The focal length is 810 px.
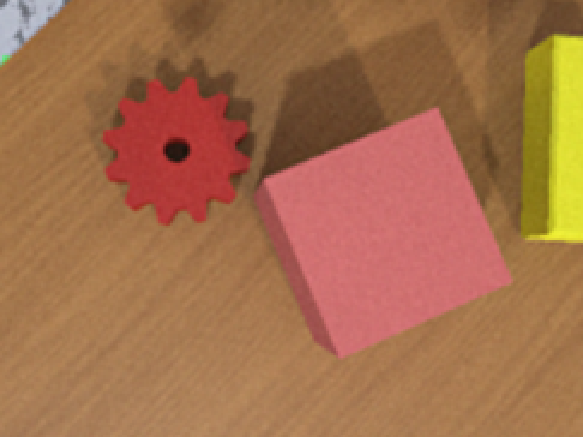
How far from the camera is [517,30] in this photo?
283mm

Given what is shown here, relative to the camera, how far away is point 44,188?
263mm

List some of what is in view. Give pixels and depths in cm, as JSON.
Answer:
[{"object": "gear", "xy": [166, 130], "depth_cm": 25.5}, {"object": "block", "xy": [380, 234], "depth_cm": 22.0}]

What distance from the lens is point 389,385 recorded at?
0.270 metres

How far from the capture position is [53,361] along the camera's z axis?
26.0 cm

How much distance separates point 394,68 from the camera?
278 mm

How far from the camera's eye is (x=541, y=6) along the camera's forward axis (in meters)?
0.284

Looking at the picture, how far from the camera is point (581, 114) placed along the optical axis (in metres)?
0.256
